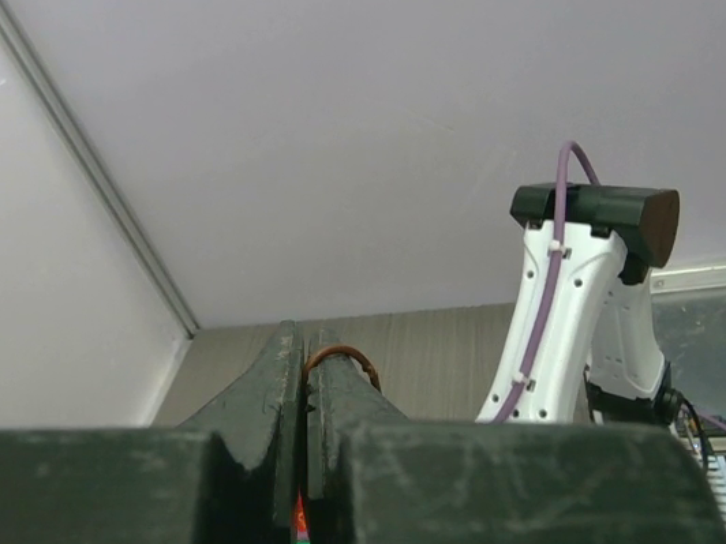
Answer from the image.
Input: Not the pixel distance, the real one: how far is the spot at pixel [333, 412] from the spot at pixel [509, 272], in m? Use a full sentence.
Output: The distance of the spot at pixel [333, 412] from the spot at pixel [509, 272] is about 0.939 meters.
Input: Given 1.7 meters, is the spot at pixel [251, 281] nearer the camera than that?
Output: Yes.
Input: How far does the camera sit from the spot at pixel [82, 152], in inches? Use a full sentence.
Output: The spot at pixel [82, 152] lies at roughly 36.9 inches from the camera.
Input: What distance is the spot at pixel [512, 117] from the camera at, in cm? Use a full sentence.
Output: Seen from the camera, the spot at pixel [512, 117] lies at a depth of 82.8 centimeters.
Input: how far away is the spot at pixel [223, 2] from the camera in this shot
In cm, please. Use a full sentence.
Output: Looking through the camera, the spot at pixel [223, 2] is about 77.4 centimeters away.
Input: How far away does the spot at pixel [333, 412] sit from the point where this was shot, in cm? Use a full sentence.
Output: The camera is separated from the spot at pixel [333, 412] by 8.7 centimeters.
